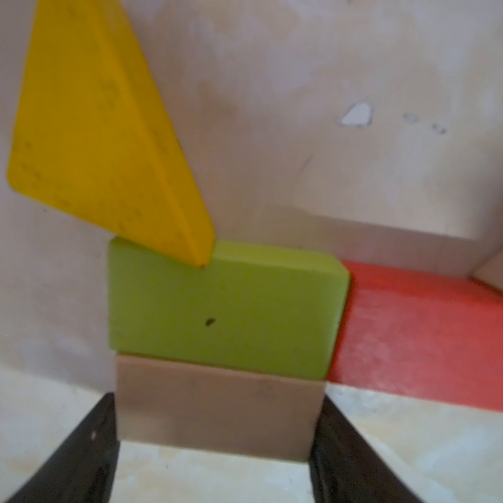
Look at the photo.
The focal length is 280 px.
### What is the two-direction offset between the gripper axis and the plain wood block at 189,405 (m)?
left by 0.007, up by 0.013

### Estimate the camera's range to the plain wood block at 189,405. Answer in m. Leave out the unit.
0.082

